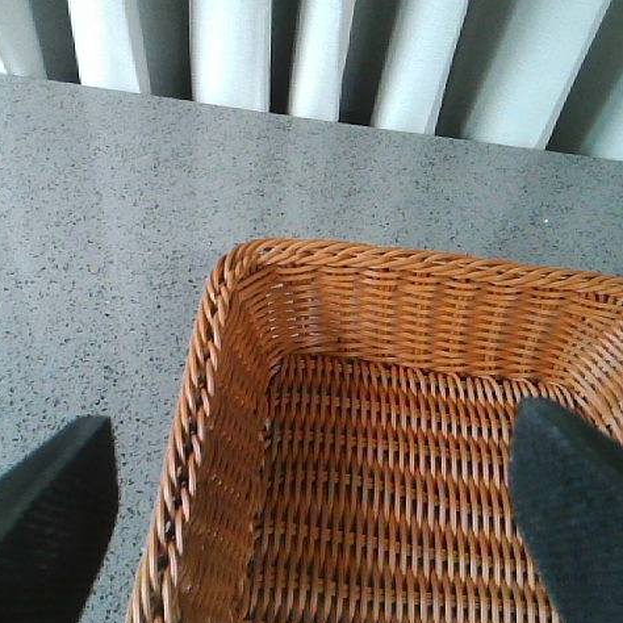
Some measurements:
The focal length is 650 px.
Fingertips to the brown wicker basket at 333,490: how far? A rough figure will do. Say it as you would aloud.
Twenty centimetres
